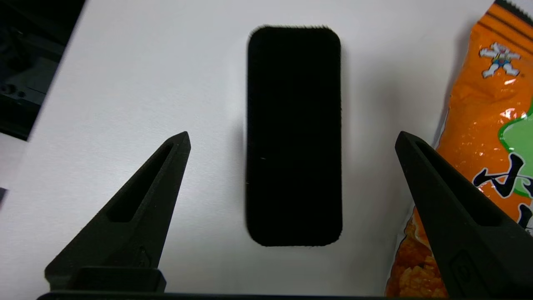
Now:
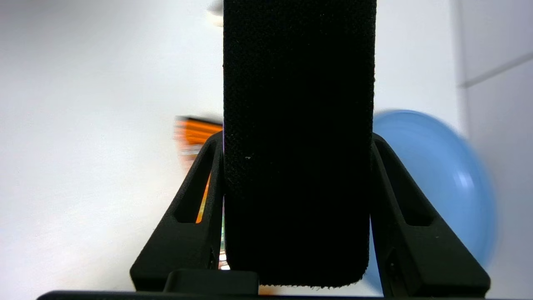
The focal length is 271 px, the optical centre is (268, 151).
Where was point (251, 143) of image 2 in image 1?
moved
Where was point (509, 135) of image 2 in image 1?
out of view
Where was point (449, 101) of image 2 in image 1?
out of view
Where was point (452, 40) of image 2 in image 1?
out of view
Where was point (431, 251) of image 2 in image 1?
on the gripper
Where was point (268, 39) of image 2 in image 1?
moved
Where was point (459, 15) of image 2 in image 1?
out of view
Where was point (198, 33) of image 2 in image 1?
out of view
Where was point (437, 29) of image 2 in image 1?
out of view
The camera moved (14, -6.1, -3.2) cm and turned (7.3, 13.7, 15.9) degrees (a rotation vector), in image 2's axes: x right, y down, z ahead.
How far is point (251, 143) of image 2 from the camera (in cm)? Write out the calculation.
In image 1: it moved, so can't triangulate
Estimated depth ≈ 9.2 cm
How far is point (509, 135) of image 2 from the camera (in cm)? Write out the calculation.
In image 1: out of view, so can't triangulate
Estimated depth ≈ 29.8 cm
